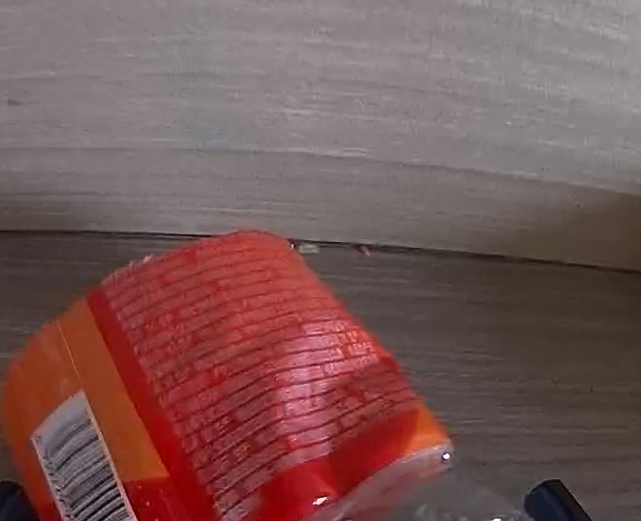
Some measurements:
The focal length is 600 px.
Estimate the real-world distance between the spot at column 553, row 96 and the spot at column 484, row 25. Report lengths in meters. 0.025
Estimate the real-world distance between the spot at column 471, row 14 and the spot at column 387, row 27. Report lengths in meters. 0.017
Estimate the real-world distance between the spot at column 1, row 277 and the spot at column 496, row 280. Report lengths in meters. 0.142
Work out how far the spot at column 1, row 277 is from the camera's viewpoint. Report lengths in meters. 0.152
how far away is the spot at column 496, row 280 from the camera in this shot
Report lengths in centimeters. 16.9
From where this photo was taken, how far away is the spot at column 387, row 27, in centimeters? 11.4
